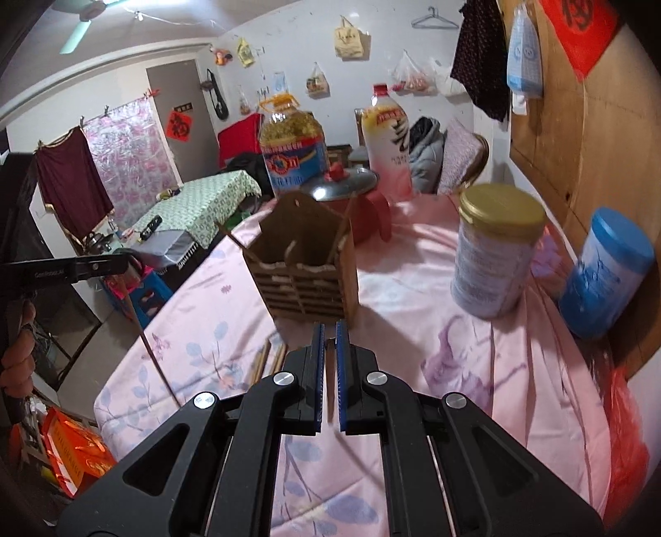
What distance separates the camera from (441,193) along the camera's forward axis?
0.95 m

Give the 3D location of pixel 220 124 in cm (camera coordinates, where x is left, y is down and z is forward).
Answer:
(140.6, -177.9, 265.1)

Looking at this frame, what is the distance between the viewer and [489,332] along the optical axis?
31.0cm

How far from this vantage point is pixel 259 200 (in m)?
2.69

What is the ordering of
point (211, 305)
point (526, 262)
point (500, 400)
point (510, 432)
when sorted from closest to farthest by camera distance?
1. point (510, 432)
2. point (500, 400)
3. point (526, 262)
4. point (211, 305)

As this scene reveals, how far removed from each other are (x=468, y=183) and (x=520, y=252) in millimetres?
723

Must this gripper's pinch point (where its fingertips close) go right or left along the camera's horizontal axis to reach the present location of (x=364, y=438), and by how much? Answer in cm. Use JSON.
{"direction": "right", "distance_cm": 3.8}

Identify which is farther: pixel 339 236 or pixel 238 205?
pixel 238 205

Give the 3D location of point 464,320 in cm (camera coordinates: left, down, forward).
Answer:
(-20.4, 8.6, 34.7)

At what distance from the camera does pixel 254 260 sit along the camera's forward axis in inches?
13.68

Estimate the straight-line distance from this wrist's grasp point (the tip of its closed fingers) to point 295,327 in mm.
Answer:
282

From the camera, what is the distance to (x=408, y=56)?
5.310ft

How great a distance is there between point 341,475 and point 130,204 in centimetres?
263.3

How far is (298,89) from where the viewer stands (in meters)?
2.19

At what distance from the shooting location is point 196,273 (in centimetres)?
55.8

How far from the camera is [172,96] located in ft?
6.52

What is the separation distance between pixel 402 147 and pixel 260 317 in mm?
448

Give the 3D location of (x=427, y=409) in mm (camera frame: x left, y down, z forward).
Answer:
(-31, 47, 68)

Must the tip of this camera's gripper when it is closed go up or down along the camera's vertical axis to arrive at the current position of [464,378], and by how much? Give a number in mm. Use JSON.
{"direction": "down", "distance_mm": 108}

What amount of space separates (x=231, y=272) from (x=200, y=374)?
255 millimetres

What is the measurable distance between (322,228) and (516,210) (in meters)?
0.26

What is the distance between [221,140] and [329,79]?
145.2 centimetres

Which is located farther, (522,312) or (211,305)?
(211,305)

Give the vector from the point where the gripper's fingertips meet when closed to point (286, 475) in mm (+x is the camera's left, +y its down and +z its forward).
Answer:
(54, 212, 89)

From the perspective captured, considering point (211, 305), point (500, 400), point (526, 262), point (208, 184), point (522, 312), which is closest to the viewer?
point (500, 400)

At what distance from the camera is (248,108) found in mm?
2480

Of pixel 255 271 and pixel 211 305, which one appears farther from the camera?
pixel 211 305
